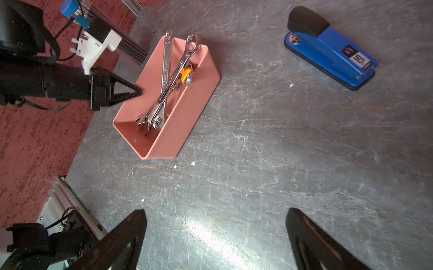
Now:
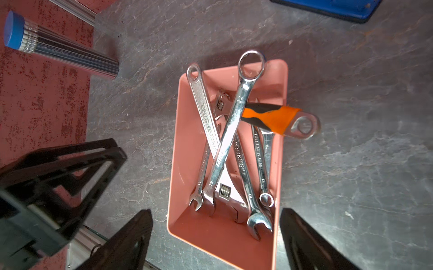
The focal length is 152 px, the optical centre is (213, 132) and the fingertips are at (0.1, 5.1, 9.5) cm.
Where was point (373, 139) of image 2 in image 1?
[335, 191]
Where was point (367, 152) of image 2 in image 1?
[328, 201]
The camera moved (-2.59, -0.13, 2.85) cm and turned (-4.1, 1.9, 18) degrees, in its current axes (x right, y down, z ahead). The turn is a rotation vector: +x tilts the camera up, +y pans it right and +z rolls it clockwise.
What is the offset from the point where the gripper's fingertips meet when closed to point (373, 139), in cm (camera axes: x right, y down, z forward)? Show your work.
Same point in image 1: (335, 191)
Lens distortion: small
Corrected for the turn = (335, 191) rotated by (4.1, -1.9, -18) degrees = (335, 140)
Parallax in x = 335 − 373 = -38 px
Pixels from centre = 335 − 213 = 122 px
Depth = (focal length × move right − pixels from centre × move ahead) / parallax = (152 × (-2.59) − 122 × 2.85) / (-38) = (-393.68 − 347.7) / (-38) = -741.38 / (-38) = 19.5 cm
Right of the camera = (x − centre x) × depth / focal length = (373 − 213) × 19.5 / 152 = 20.5 cm
Down from the camera = (y − centre y) × depth / focal length = (139 − 132) × 19.5 / 152 = 0.9 cm
From the fingertips = (right, down, depth) − fingertips = (20.5, 0.9, 19.5) − (0.1, 5.1, 9.5) = (20.4, -4.2, 10.0) cm
Between the fingers? no
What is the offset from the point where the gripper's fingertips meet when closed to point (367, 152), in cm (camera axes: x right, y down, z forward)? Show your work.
Same point in image 1: (328, 201)
Lens distortion: small
Corrected for the turn = (328, 201) rotated by (4.1, -1.9, -18) degrees = (331, 151)
Parallax in x = 331 − 367 = -36 px
Pixels from centre = 331 − 213 = 118 px
Depth = (focal length × move right − pixels from centre × move ahead) / parallax = (152 × (-2.59) − 118 × 2.85) / (-36) = (-393.68 − 336.3) / (-36) = -729.98 / (-36) = 20.3 cm
Right of the camera ≈ 20.7 cm
Down from the camera ≈ 2.6 cm
From the fingertips = (right, down, depth) − fingertips = (20.7, 2.6, 20.3) − (0.1, 5.1, 9.5) = (20.6, -2.5, 10.8) cm
Between the fingers? no
